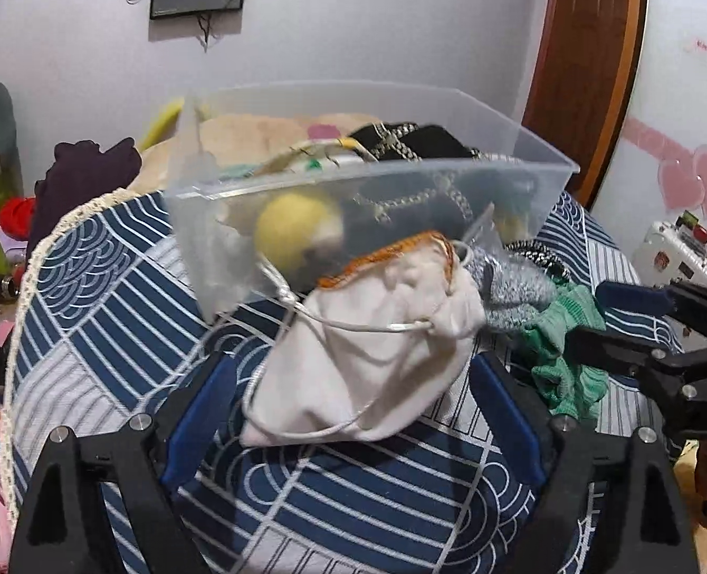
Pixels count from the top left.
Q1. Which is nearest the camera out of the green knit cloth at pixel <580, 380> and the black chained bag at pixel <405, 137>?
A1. In the comparison between the green knit cloth at pixel <580, 380> and the black chained bag at pixel <405, 137>, the closer to the camera is the green knit cloth.

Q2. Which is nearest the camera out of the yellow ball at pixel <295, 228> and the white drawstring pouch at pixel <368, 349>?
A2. In the comparison between the yellow ball at pixel <295, 228> and the white drawstring pouch at pixel <368, 349>, the closer to the camera is the white drawstring pouch.

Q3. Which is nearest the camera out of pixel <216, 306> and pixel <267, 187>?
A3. In the comparison between pixel <216, 306> and pixel <267, 187>, the closer to the camera is pixel <267, 187>.

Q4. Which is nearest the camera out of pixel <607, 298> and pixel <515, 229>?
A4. In the comparison between pixel <607, 298> and pixel <515, 229>, the closer to the camera is pixel <607, 298>.

